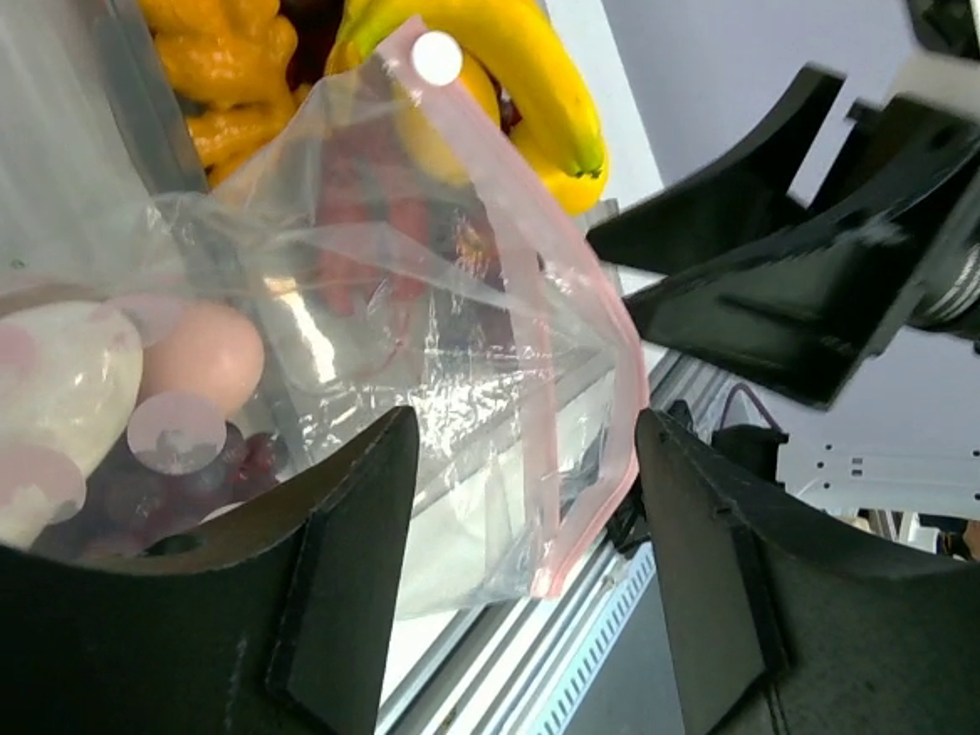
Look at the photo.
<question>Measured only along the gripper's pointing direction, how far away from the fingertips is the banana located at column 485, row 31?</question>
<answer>about 11.4 in</answer>
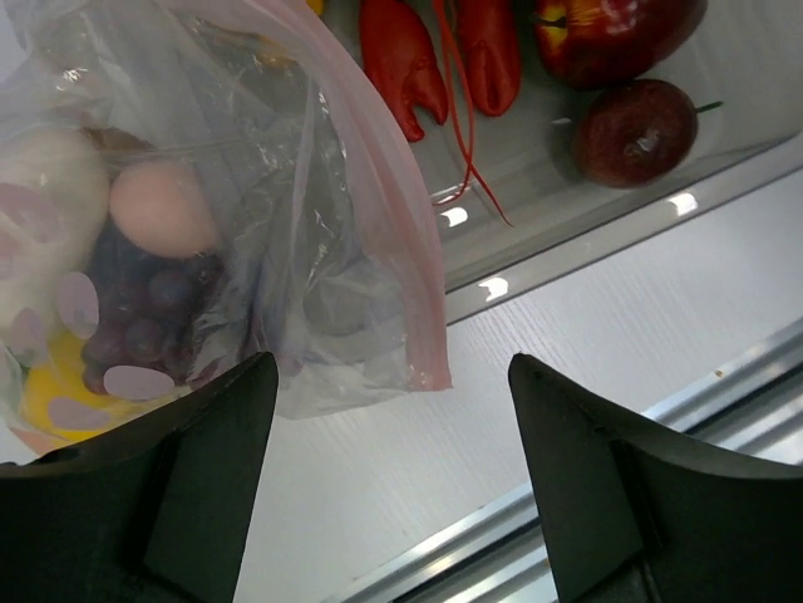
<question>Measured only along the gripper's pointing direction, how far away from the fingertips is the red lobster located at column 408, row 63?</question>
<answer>about 8.4 in</answer>
